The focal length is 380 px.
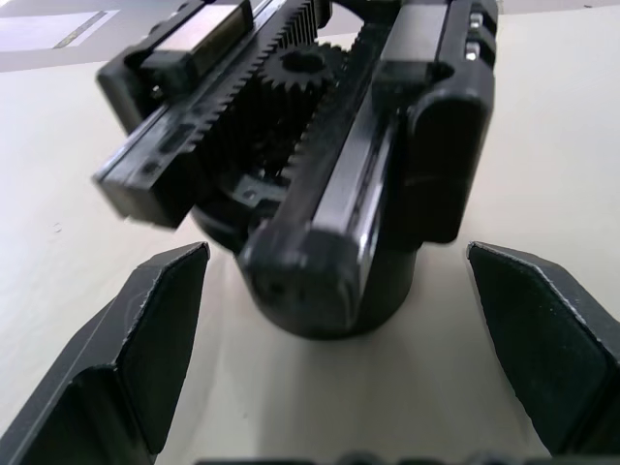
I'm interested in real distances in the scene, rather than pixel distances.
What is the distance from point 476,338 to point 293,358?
0.047 metres

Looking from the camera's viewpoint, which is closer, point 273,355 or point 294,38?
point 294,38

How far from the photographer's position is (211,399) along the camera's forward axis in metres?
0.096

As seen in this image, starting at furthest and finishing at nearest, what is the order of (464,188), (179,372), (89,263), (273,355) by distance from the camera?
1. (89,263)
2. (273,355)
3. (179,372)
4. (464,188)

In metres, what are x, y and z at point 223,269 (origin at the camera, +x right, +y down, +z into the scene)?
(-0.026, 0.013, 0.121)

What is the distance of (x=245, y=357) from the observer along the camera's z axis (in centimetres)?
10.2

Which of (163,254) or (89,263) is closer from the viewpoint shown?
(163,254)

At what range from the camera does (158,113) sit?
71 mm

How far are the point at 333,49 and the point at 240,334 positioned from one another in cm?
7.6

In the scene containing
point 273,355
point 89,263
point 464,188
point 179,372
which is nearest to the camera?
point 464,188

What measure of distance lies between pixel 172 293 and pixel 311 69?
0.051m

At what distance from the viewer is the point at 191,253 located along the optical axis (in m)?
0.086

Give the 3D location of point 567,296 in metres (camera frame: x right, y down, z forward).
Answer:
(0.047, 0.012, 0.067)

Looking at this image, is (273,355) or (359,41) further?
(273,355)

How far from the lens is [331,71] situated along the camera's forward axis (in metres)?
0.068

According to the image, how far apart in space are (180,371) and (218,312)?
0.111 feet

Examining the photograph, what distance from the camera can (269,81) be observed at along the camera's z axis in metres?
0.066

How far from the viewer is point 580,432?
63 mm

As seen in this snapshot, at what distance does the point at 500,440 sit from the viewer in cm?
8.1

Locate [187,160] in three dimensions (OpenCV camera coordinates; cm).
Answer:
(-1.9, -1.1, 6.3)

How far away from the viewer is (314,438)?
0.086 meters

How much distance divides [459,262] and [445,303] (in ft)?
0.048

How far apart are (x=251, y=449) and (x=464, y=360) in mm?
55
